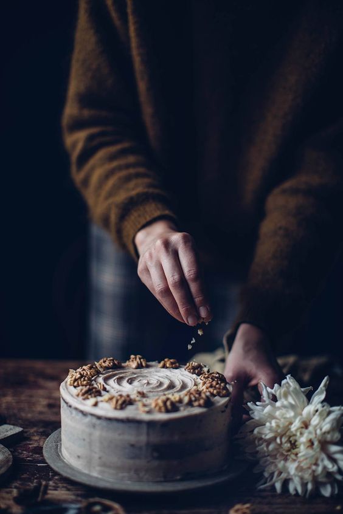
- Please, the length of the cake stand?
- 0.210 meters
